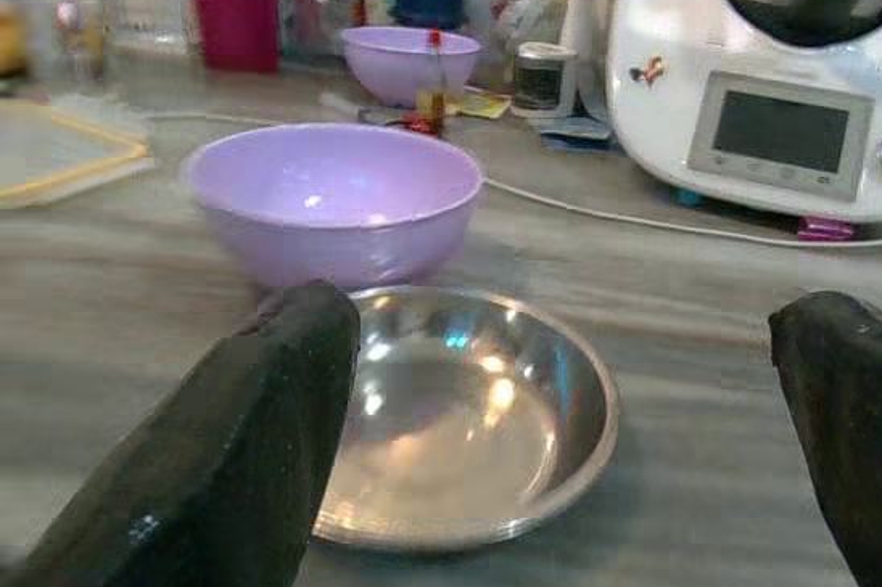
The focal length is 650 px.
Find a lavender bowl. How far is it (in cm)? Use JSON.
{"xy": [333, 197], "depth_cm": 36.0}
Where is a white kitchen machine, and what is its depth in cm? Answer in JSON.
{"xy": [797, 53], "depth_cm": 48.6}
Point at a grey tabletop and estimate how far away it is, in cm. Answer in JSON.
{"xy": [708, 545], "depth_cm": 21.3}
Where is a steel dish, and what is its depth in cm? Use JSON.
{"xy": [459, 415], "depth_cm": 24.9}
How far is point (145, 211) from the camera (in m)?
0.399
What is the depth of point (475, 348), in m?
0.266
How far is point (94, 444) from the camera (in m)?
0.228
